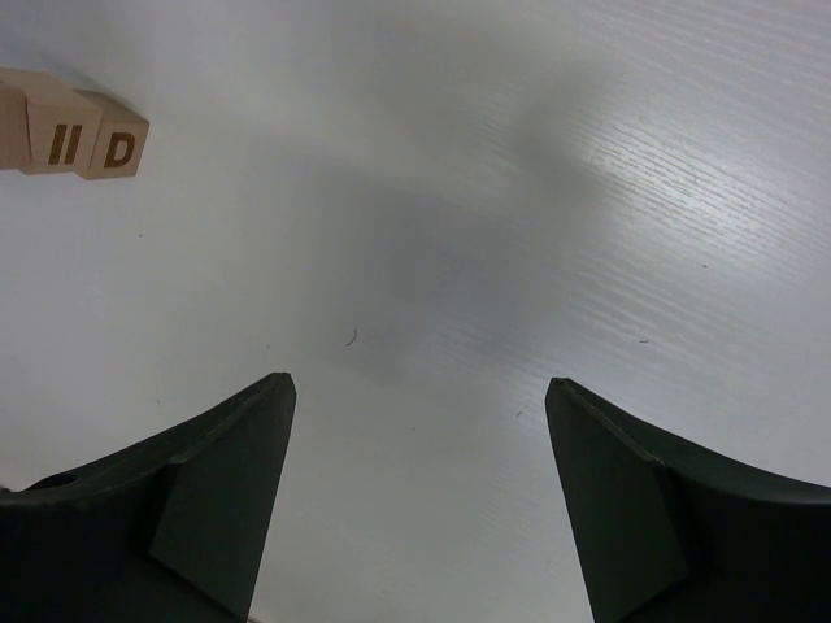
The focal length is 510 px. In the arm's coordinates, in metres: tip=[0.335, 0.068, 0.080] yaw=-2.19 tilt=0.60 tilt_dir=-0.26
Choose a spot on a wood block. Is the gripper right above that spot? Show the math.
Wood block: pixel (65, 120)
Spot straight below the gripper: (465, 304)
Error right in the picture ≈ -0.157 m
Error up in the picture ≈ 0.081 m
Picture right, in the arm's axes = (cos(yaw), sin(yaw)) = (cos(-2.19), sin(-2.19)) = (-0.580, -0.814)
Picture up, in the arm's axes = (-sin(yaw), cos(yaw)) = (0.814, -0.580)
Move = error right · picture right + error up · picture up = -0.157 · (-0.580, -0.814) + 0.081 · (0.814, -0.580) = (0.157, 0.081) m
Target = tip + move = (0.335, 0.068) + (0.157, 0.081) = (0.492, 0.149) m
Length of the move = √(0.157² + 0.081²) = 0.177 m
Lined up (within 0.02 m)? 0.177 ≥ 0.02, so no
